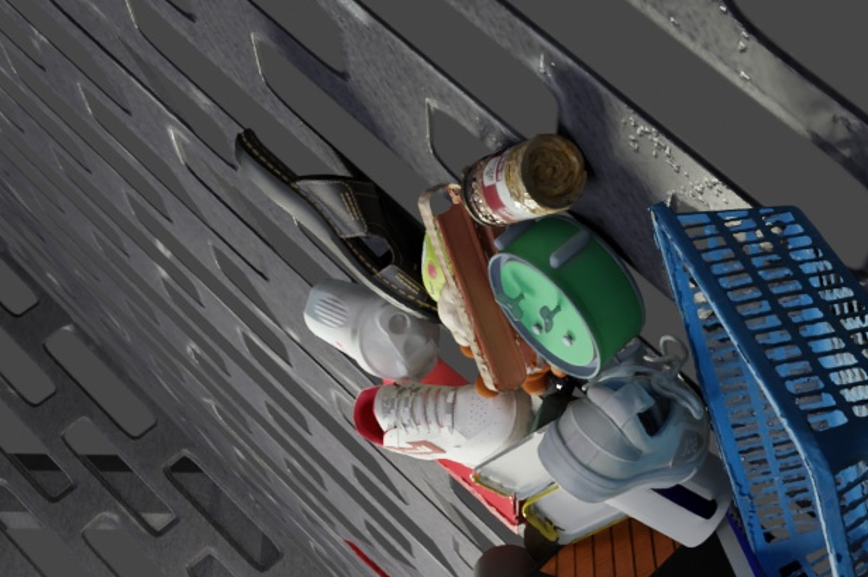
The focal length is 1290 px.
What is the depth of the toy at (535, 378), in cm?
117.7
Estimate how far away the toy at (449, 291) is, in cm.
117.7
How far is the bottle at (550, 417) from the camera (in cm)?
121.5
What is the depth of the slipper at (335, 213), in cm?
125.1
